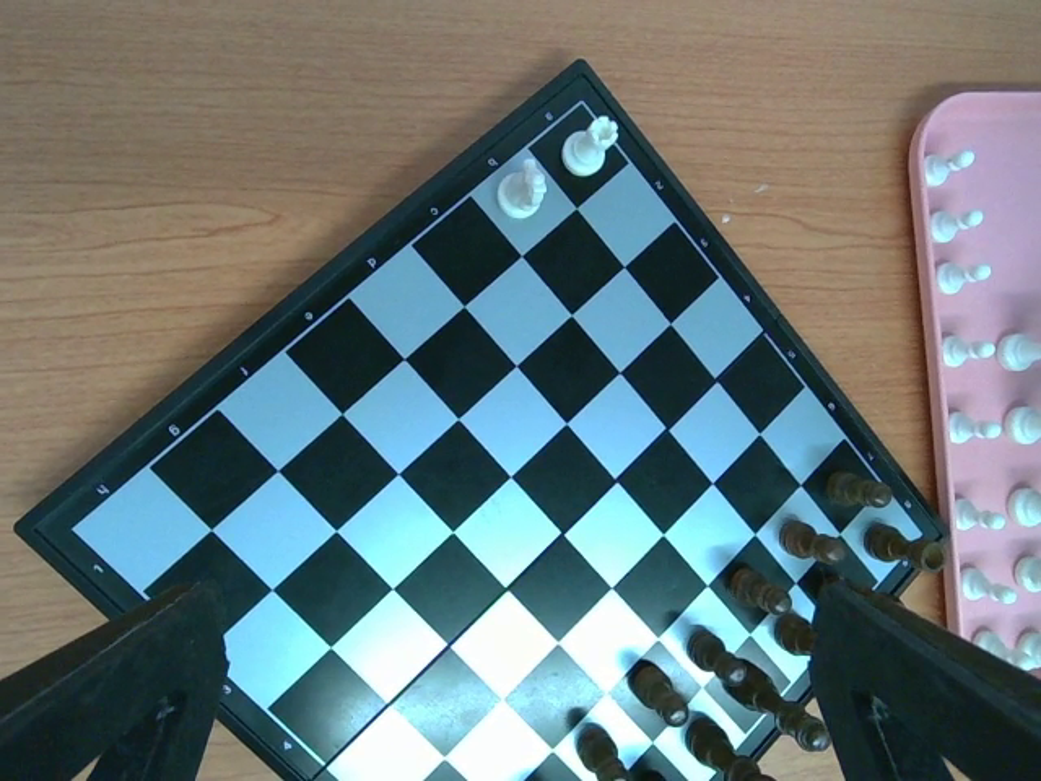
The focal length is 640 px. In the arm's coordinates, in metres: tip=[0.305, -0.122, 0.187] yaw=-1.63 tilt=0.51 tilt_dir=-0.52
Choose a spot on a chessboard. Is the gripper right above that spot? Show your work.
Chessboard: pixel (472, 480)
Where the gripper would land: (422, 489)
Error right in the picture ≈ 0.020 m
Error up in the picture ≈ 0.003 m
Picture right, in the arm's axes = (cos(yaw), sin(yaw)) = (cos(-1.63), sin(-1.63)) = (-0.059, -0.998)
Picture up, in the arm's axes = (-sin(yaw), cos(yaw)) = (0.998, -0.059)
Move = error right · picture right + error up · picture up = 0.020 · (-0.059, -0.998) + 0.003 · (0.998, -0.059) = (0.002, -0.020) m
New position = tip + move = (0.305, -0.122) + (0.002, -0.020) = (0.307, -0.142) m
Length of the move = √(0.002² + (-0.020)²) = 0.02010 m
Lined up (within 0.02 m)? 0.02010 ≥ 0.02, so no
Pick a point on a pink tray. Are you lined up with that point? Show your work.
Pink tray: pixel (996, 126)
Where the gripper would land: (422, 489)
Error right in the picture ≈ 0.297 m
Error up in the picture ≈ 0.177 m
Picture right, in the arm's axes = (cos(yaw), sin(yaw)) = (cos(-1.63), sin(-1.63)) = (-0.059, -0.998)
Picture up, in the arm's axes = (-sin(yaw), cos(yaw)) = (0.998, -0.059)
Move = error right · picture right + error up · picture up = 0.297 · (-0.059, -0.998) + 0.177 · (0.998, -0.059) = (0.159, -0.307) m
New position = tip + move = (0.305, -0.122) + (0.159, -0.307) = (0.464, -0.429) m
Length of the move = √(0.159² + (-0.307)²) = 0.346 m
Lined up (within 0.02 m)? 0.346 ≥ 0.02, so no
